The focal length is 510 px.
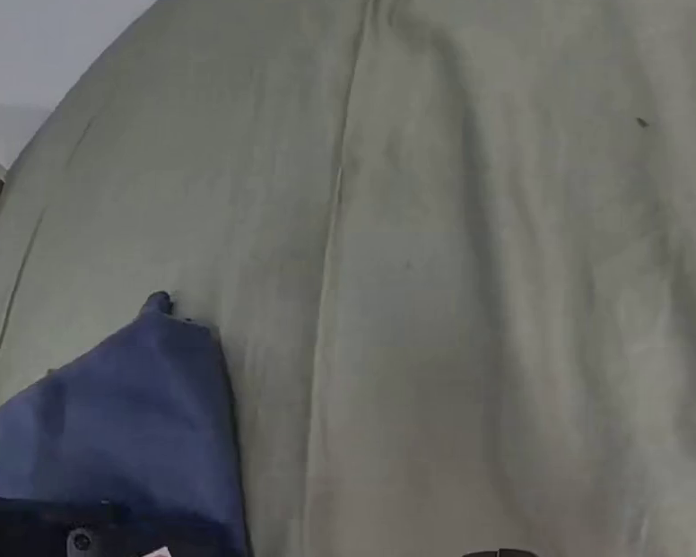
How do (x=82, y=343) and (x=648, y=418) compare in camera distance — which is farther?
(x=82, y=343)

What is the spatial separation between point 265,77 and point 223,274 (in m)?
0.172

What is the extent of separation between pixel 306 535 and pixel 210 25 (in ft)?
1.816

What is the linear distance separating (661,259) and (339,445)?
0.411 feet

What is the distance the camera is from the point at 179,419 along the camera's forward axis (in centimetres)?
20.1

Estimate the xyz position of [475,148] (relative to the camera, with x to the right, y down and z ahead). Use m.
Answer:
(0.050, -0.055, 0.203)

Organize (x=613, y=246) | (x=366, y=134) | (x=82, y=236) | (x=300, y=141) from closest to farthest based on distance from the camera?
1. (x=613, y=246)
2. (x=366, y=134)
3. (x=300, y=141)
4. (x=82, y=236)

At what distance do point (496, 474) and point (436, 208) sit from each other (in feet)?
0.349

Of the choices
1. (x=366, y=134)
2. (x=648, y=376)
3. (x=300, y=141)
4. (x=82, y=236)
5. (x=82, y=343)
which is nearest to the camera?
(x=648, y=376)

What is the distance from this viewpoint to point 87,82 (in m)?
0.926

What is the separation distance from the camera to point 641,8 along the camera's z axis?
196 millimetres

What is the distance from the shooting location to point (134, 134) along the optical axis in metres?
0.483

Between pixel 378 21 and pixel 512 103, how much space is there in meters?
0.150

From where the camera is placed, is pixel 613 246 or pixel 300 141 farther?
pixel 300 141

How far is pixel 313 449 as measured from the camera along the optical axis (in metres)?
0.179

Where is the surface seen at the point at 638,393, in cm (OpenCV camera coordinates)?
(8.0, 3.1, 12.3)

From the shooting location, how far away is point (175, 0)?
81.4 centimetres

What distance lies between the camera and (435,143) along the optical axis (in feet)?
0.716

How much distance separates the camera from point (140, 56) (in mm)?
697

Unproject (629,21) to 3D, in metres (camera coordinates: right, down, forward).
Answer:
(0.121, -0.126, 0.195)

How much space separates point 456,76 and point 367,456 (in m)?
0.178

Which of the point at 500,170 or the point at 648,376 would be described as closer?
the point at 648,376

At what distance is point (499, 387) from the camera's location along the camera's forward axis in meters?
0.149
